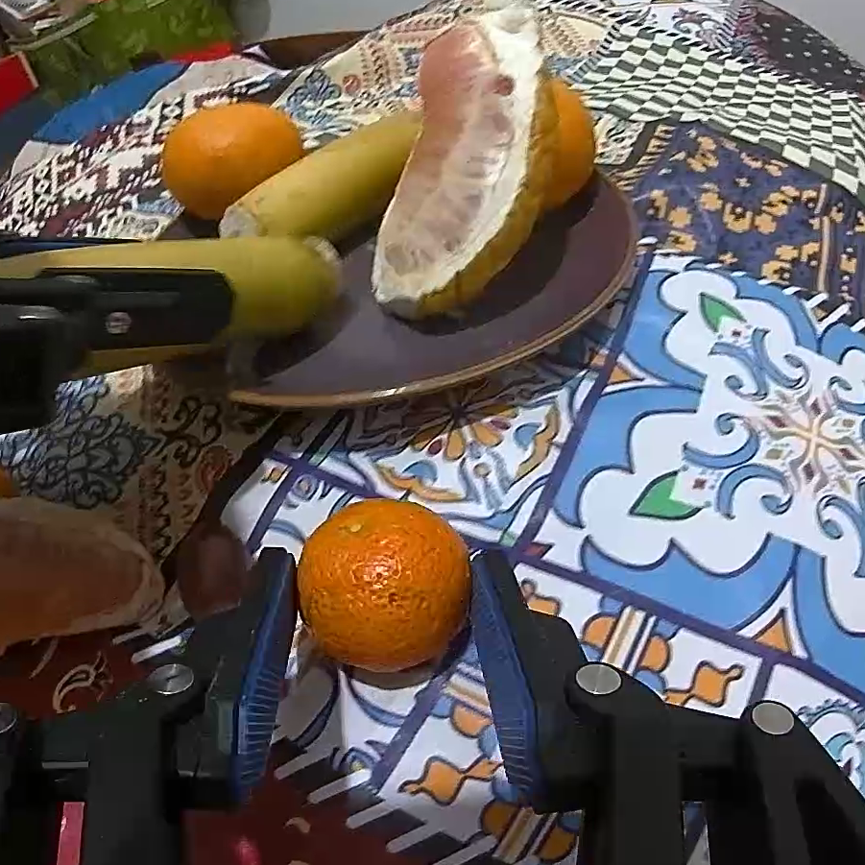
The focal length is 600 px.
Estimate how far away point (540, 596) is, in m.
0.129
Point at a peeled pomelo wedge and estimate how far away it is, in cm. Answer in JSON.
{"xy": [461, 214], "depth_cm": 16.9}
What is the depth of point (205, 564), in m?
0.156
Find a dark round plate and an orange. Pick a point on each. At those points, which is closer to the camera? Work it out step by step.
Dark round plate: pixel (359, 353), depth ≈ 18.6 cm
Orange: pixel (386, 569), depth ≈ 10.7 cm
Compare the depths: 10.7 < 18.6
Closer: orange
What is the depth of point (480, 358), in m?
0.167
